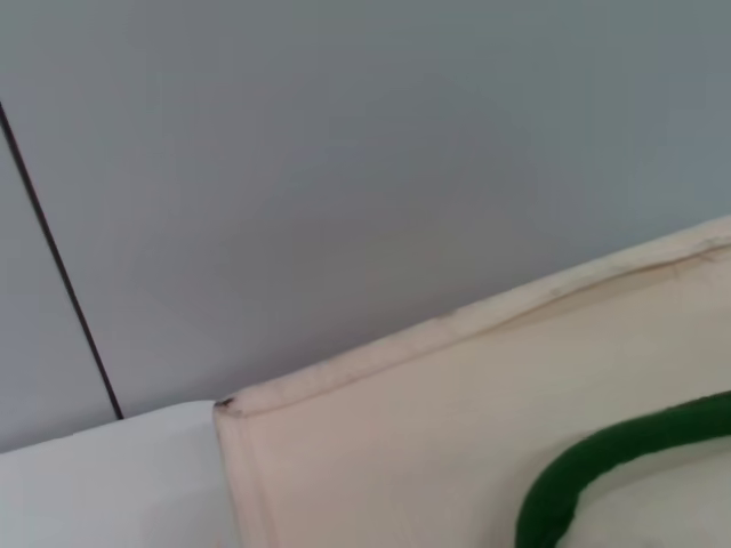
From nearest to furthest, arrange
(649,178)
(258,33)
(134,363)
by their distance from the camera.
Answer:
1. (258,33)
2. (134,363)
3. (649,178)

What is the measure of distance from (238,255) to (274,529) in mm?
121

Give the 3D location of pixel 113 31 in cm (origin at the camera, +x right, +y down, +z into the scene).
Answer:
(-8.9, -8.9, 25.5)

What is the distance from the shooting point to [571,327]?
0.296 m

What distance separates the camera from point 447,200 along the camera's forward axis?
1.104ft

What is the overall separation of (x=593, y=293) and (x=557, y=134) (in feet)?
0.283

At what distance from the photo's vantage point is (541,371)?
0.950 ft

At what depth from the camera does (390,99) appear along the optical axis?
30.1 cm

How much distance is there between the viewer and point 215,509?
305 millimetres

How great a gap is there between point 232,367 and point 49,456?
0.094m

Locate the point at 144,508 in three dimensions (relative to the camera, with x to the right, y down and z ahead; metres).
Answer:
(-0.094, 0.102, 0.308)

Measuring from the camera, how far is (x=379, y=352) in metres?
0.298

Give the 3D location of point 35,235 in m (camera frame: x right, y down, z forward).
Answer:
(-0.132, -0.017, 0.288)

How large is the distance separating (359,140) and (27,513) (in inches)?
8.68

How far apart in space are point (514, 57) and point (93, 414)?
259 millimetres

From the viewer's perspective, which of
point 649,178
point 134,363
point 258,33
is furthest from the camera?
point 649,178

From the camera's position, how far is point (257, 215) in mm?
309

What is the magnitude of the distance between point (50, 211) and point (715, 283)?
27.9 cm

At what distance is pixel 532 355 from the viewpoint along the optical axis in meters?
0.293

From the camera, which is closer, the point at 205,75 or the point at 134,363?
the point at 205,75

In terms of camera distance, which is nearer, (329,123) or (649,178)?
(329,123)

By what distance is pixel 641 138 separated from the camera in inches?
14.04
